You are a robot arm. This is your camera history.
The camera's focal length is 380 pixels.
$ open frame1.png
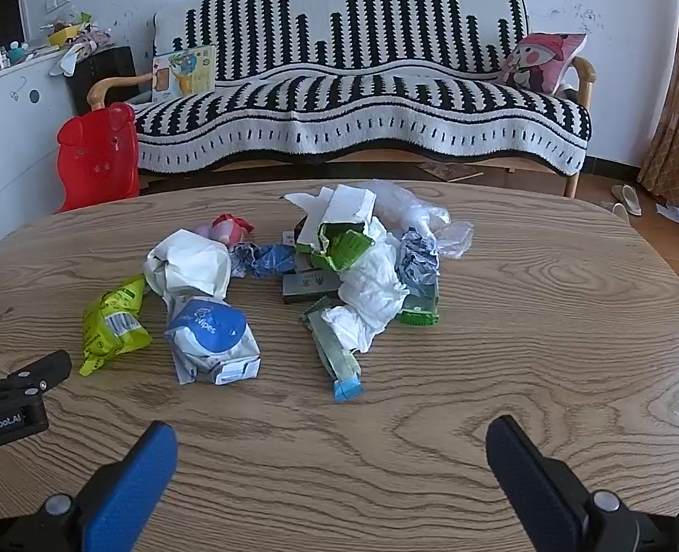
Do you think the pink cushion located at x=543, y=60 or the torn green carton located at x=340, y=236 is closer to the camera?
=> The torn green carton.
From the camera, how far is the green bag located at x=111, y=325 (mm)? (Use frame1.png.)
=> 266 mm.
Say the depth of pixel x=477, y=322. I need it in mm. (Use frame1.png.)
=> 304 mm.
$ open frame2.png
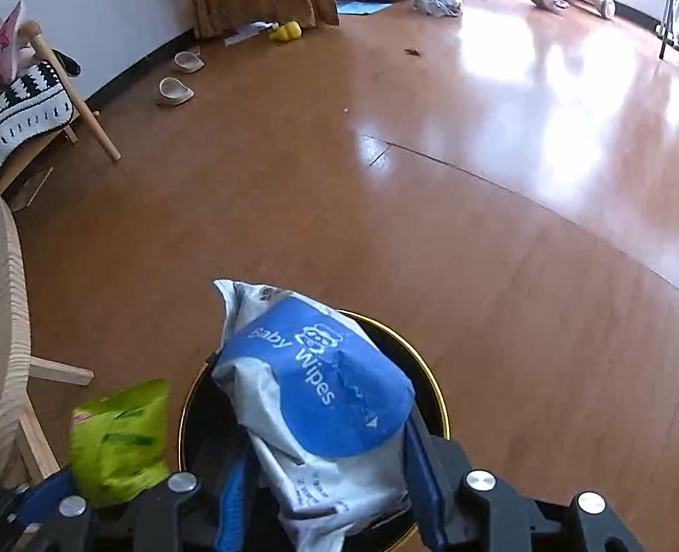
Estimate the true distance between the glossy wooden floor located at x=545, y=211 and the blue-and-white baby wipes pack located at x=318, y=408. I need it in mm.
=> 765 mm.
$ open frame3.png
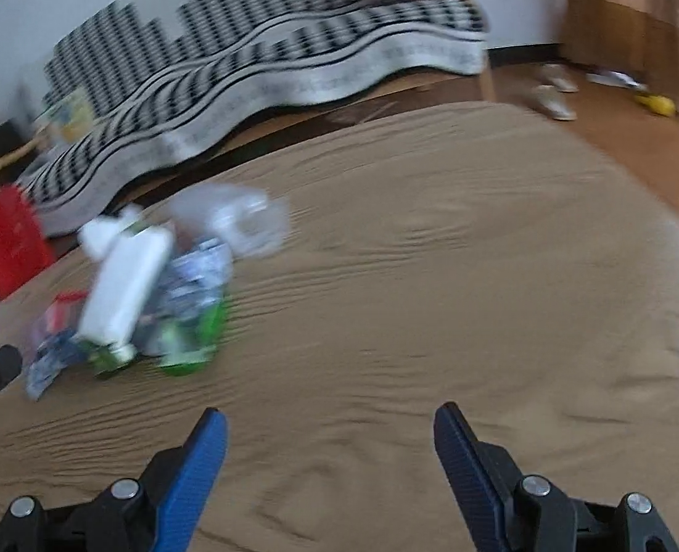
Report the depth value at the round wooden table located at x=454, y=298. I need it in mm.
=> 225 mm.
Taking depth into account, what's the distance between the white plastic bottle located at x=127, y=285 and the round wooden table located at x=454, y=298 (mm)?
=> 218 mm.
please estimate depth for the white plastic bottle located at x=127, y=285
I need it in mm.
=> 235 mm.
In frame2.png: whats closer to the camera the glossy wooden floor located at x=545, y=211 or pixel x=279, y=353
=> Pixel x=279, y=353.
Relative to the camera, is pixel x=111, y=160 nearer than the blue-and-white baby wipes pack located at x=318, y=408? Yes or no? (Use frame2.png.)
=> No.
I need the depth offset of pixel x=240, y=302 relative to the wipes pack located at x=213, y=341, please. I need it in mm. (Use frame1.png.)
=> 89 mm.
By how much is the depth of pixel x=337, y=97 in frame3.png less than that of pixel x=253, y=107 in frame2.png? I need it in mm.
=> 206 mm.
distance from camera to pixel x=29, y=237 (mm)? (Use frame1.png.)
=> 524 mm.
